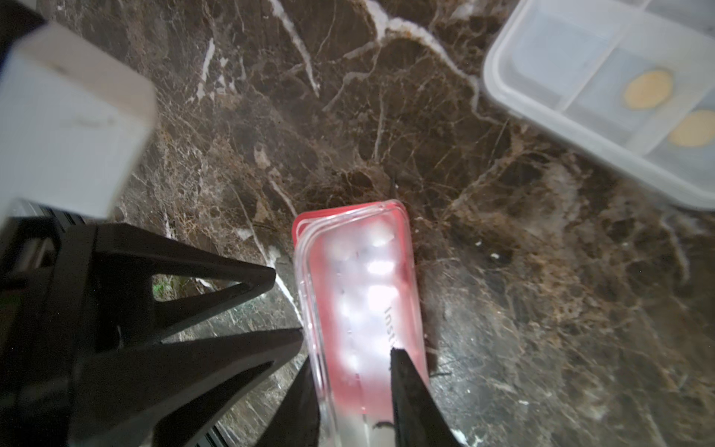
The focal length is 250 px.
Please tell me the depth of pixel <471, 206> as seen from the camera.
0.123 m

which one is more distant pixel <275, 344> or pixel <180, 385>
Pixel <275, 344>

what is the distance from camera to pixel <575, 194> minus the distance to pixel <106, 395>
0.038 m

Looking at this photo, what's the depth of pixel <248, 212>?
0.181 m

